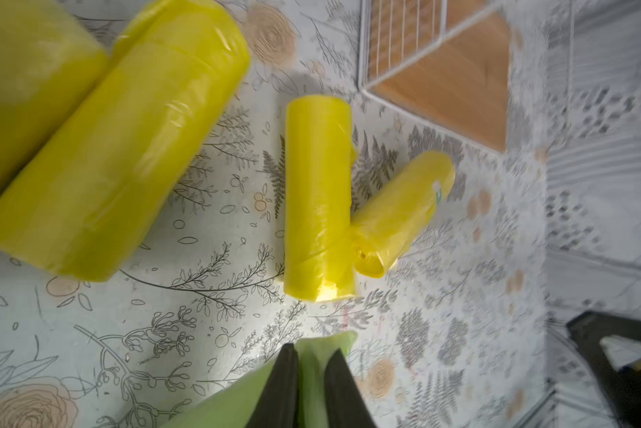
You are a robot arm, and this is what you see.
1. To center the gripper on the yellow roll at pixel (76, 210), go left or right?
It's left for the yellow roll at pixel (76, 210).
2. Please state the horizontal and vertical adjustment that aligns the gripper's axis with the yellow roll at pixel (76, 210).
Move the gripper 9.4cm left and 4.5cm up.
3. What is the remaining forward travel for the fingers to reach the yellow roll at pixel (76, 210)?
Estimated 2.7cm.
